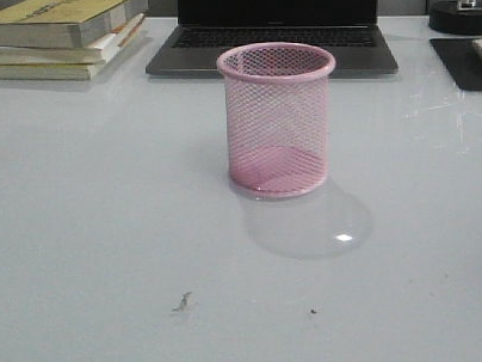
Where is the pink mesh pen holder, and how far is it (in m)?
(277, 90), 0.413 m
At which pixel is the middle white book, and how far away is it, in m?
(94, 53), 0.697 m
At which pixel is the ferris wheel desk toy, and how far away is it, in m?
(464, 10), 0.875 m
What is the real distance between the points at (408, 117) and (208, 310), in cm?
32.6
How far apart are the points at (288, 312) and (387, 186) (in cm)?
16.3
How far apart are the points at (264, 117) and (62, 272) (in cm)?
16.8
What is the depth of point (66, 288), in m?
0.36
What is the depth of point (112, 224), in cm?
42.5
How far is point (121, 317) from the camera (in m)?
0.34
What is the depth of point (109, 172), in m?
0.49
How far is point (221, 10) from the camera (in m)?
0.88
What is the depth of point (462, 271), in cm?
37.2
